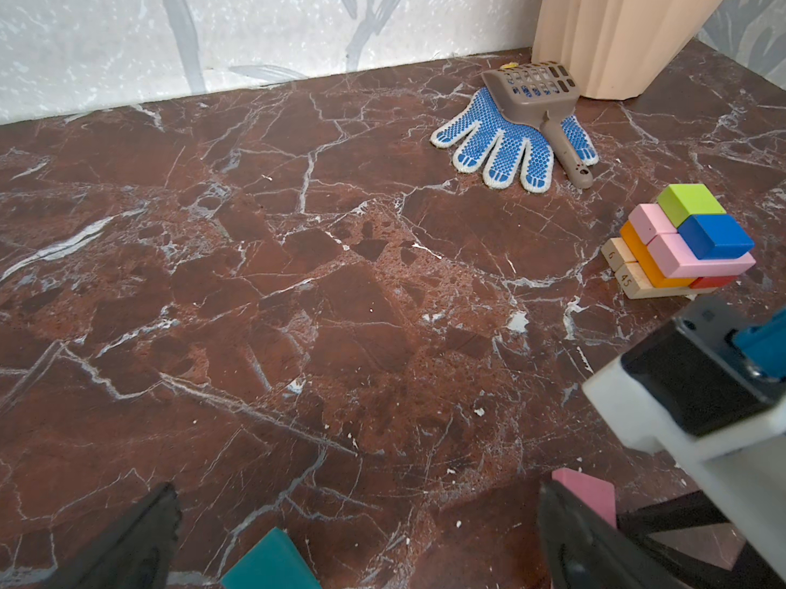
Operator: Across and up/down, how far is the blue cube at column 715, row 236 from where the TCP is pointing? Round it.
Robot: 26 cm to the right / 1 cm up
Operator: Does the orange block at column 633, row 240 lie on the left-hand or right-hand side of the gripper?
Robot: Right
Operator: Going 50 cm along the direction the fingers point: short of the orange block at column 633, row 240 still? True or false?
Robot: False
Operator: Along the line the hand is pointing, how far ahead of the fingertips does the blue cube at column 715, row 236 lie? Round it.
Robot: 18 cm
Operator: To line the hand up with the green cube at column 683, row 200, how far left or right, and how far up or down? Round it.
Robot: 25 cm to the right / 2 cm up
Operator: how much further does the gripper need to advance to be level with the green cube at column 683, row 200
Round it.
Robot: 21 cm
